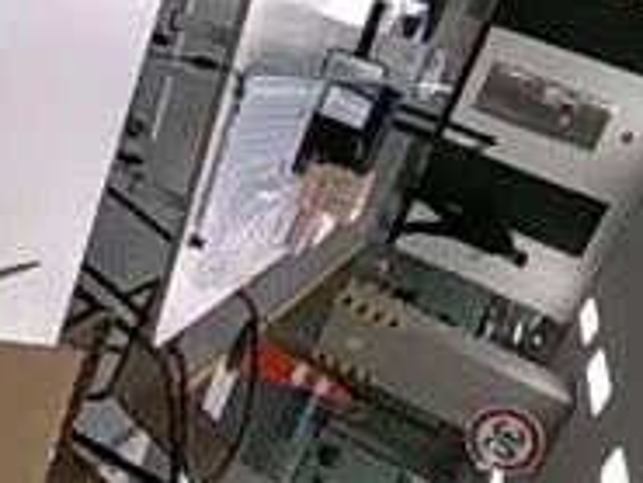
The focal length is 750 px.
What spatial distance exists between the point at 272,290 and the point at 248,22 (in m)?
4.87

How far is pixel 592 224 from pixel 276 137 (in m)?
9.53

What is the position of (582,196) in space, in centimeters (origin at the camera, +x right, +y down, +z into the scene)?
(320.6, -54.5, 1015.0)

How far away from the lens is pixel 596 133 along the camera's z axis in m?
10.00

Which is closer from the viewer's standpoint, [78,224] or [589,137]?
[78,224]

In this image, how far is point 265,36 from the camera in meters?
1.08

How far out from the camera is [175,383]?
5.691 feet

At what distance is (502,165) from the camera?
10364 millimetres

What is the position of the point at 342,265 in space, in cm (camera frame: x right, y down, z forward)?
(19.3, 27.2, 831.0)

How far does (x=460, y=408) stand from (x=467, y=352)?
0.60m

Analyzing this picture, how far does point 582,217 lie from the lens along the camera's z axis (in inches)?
401.01

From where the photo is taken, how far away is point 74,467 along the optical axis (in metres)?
1.69

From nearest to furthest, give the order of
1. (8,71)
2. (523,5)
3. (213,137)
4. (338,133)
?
1. (8,71)
2. (213,137)
3. (338,133)
4. (523,5)

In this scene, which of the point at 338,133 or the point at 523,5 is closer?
the point at 338,133

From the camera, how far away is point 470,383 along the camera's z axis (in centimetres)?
810.5

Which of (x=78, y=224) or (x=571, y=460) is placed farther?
(x=571, y=460)

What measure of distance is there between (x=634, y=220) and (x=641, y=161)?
0.71 metres

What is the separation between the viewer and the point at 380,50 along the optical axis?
1430 millimetres

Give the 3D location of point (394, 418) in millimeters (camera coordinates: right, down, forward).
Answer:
(1067, 2701, 11568)

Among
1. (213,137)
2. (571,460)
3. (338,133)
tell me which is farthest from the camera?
(571,460)

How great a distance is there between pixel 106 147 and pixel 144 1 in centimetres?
10.7

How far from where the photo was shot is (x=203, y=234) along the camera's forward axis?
1131 millimetres

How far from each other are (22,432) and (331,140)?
1329 millimetres
